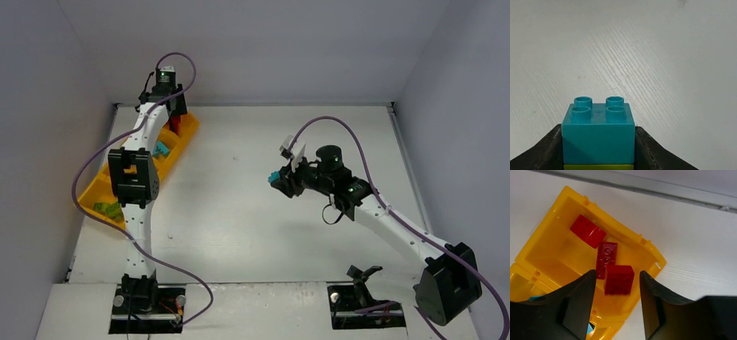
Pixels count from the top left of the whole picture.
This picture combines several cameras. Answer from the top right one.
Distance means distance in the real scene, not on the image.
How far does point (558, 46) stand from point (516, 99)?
0.086 m

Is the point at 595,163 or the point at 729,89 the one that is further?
the point at 729,89

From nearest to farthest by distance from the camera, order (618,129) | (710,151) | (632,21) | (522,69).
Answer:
1. (618,129)
2. (710,151)
3. (522,69)
4. (632,21)

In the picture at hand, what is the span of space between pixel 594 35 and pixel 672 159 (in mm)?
292

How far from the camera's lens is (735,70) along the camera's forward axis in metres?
0.362

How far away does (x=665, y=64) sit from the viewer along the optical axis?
360 mm

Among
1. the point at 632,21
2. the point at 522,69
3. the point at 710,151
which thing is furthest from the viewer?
the point at 632,21

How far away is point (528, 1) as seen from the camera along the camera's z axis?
381mm

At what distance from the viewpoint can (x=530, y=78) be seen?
13.61 inches

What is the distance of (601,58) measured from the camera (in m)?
0.359

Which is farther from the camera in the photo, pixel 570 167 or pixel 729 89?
pixel 729 89

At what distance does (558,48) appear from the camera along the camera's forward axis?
1.184 ft

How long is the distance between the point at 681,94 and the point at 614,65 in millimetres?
89

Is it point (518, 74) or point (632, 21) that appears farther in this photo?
point (632, 21)

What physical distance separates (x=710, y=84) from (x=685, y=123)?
59 millimetres

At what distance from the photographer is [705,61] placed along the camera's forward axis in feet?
1.194

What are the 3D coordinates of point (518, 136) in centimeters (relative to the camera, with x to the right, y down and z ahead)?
(-12.3, 6.1, 32.1)

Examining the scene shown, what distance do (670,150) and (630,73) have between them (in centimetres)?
10.4

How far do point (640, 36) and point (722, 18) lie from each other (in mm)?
112

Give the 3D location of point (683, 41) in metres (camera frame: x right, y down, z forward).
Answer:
(0.076, -0.055, 0.371)

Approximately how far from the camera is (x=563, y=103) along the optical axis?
1.107 feet

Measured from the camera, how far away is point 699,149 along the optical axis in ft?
1.076

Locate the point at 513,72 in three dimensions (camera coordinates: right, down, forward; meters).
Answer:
(-0.140, -0.016, 0.347)
